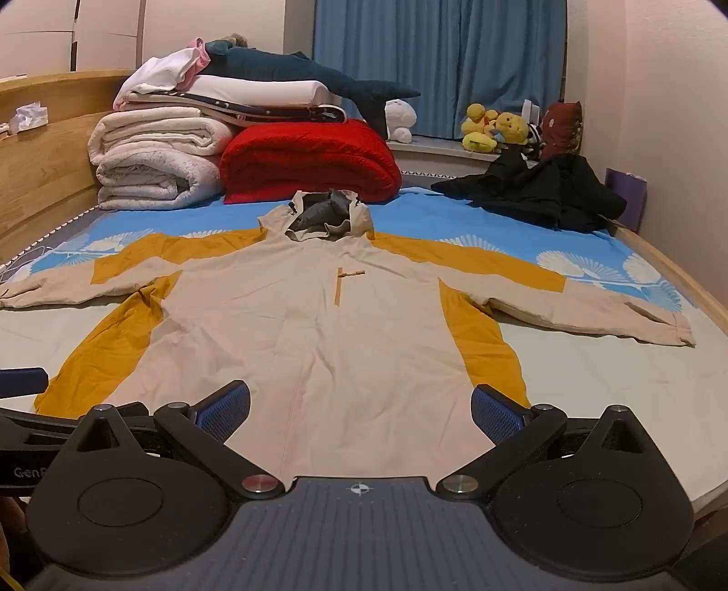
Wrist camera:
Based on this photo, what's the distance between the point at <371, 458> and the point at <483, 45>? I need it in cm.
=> 234.7 centimeters
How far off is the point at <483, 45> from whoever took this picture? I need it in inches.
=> 62.8 inches
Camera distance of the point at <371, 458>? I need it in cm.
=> 30.3 centimeters
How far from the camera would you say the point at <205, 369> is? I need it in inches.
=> 14.5 inches
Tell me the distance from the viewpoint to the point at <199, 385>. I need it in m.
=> 0.353 meters
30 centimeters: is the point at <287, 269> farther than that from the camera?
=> yep
